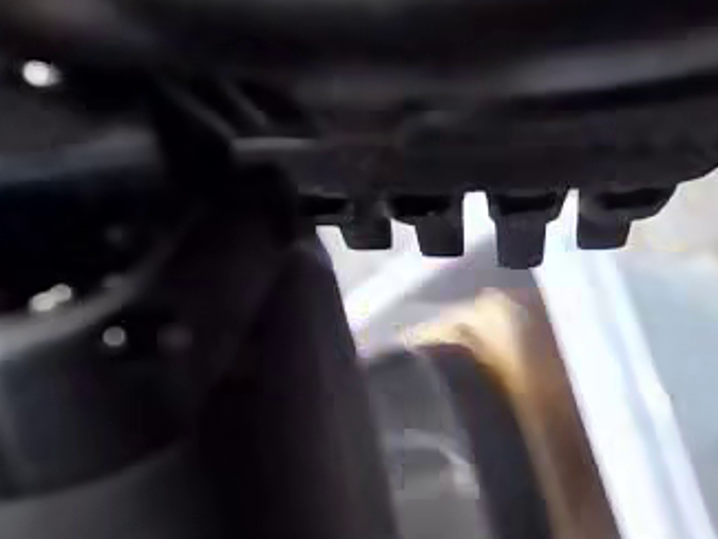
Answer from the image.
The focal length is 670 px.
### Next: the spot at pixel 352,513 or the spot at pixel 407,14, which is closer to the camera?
spot at pixel 407,14

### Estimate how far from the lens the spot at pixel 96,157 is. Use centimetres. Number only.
5

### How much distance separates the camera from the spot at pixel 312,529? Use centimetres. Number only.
6

